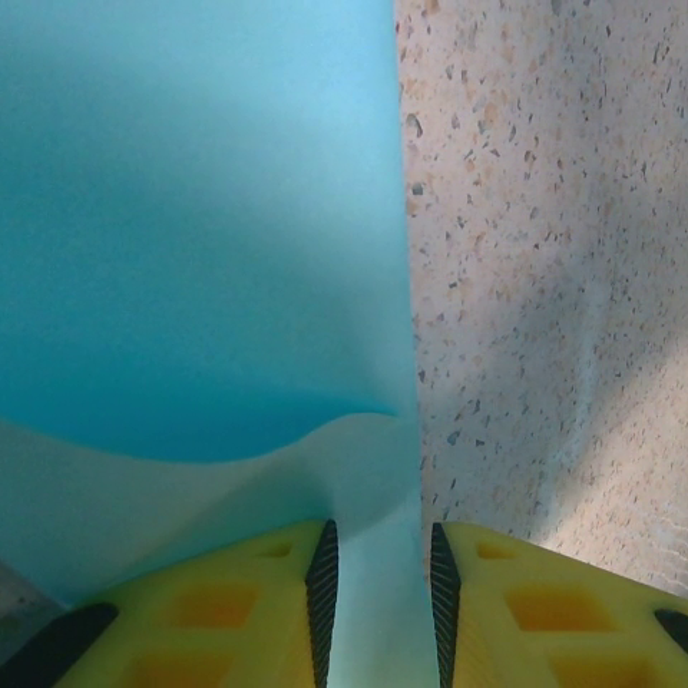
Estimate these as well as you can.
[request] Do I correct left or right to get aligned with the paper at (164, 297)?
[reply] left
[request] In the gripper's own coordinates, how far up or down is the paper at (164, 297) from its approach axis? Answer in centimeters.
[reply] up: 4.7
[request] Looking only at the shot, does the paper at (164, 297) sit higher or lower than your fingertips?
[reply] higher
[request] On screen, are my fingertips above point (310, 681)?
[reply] yes
